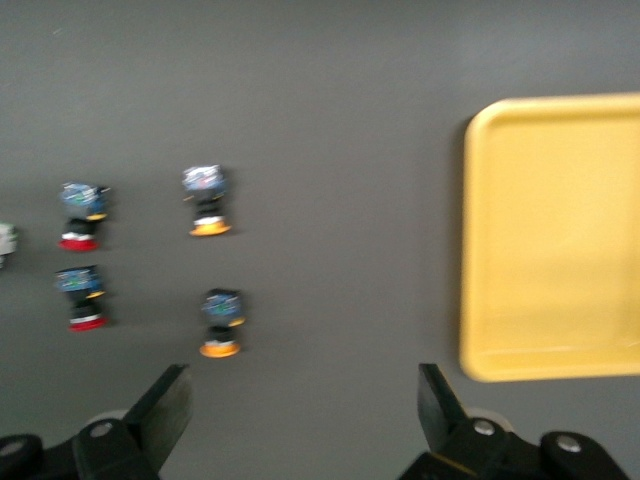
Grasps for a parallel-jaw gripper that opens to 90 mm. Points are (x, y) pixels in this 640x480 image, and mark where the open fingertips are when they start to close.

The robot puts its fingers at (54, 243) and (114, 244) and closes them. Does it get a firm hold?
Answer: Yes

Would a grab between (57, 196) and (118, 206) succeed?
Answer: Yes

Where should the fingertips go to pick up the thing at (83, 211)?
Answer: [[61, 203], [116, 210]]

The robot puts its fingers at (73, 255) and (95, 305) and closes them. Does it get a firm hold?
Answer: No

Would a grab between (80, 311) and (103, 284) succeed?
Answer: No

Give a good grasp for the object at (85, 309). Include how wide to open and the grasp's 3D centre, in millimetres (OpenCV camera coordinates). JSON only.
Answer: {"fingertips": [[64, 300], [119, 288]], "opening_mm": 74, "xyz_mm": [-288, 66, 478]}

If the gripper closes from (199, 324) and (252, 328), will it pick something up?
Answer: Yes

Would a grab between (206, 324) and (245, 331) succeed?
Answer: Yes

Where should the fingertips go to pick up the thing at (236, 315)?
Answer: [[204, 318], [249, 323]]

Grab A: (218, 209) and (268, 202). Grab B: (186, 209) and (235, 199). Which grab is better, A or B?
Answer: B

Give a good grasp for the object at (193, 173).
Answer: [[187, 201], [231, 197]]

